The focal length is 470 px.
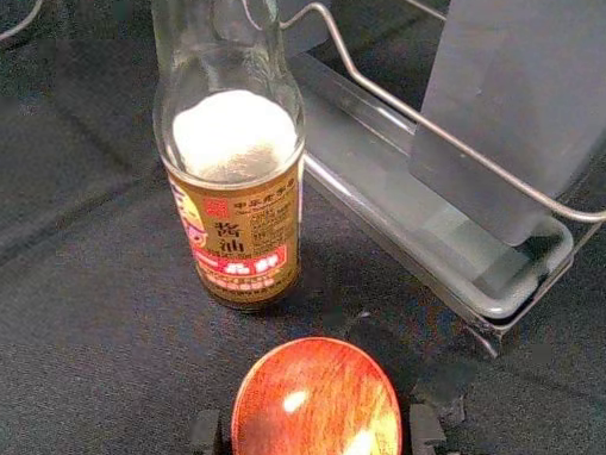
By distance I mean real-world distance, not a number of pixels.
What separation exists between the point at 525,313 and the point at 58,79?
31.8cm

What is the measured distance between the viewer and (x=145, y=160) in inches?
10.92

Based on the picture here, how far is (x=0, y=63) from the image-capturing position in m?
0.319

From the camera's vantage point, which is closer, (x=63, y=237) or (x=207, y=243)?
(x=207, y=243)

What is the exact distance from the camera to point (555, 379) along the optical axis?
208mm

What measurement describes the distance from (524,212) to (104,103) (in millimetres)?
258

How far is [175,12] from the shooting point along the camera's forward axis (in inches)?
4.36

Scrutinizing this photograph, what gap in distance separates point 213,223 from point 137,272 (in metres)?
0.090

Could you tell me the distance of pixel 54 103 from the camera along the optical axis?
299mm

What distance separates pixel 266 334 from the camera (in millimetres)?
213

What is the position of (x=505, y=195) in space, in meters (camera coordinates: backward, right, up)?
(-0.182, 0.077, 0.012)

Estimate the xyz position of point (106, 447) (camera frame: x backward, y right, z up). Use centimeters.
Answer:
(-18.3, -8.0, -9.0)

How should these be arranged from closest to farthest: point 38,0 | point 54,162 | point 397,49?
1. point 54,162
2. point 397,49
3. point 38,0

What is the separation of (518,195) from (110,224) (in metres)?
0.194

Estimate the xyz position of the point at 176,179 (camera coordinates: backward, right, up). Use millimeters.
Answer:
(-146, -40, 15)

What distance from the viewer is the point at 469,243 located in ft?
0.763

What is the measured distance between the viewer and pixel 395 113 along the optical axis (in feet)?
0.911

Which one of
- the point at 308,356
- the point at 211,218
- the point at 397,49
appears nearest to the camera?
the point at 211,218

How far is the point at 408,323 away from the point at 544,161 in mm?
94

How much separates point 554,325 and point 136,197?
0.732 ft

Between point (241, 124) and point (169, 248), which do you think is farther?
point (169, 248)

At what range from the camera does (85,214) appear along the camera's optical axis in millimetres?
247

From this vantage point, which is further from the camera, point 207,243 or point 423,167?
point 423,167
